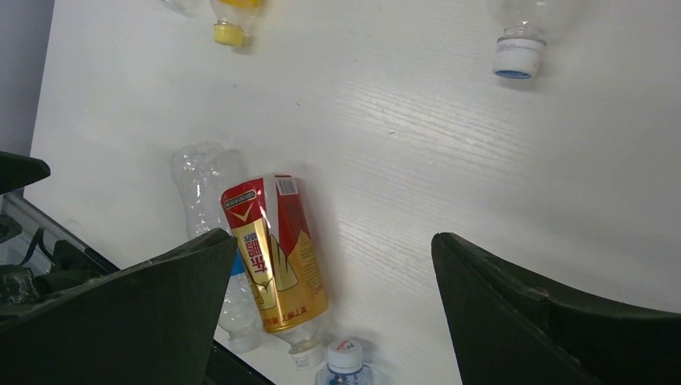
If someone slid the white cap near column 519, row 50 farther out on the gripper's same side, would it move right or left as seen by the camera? Right
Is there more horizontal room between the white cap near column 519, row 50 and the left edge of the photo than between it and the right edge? Yes
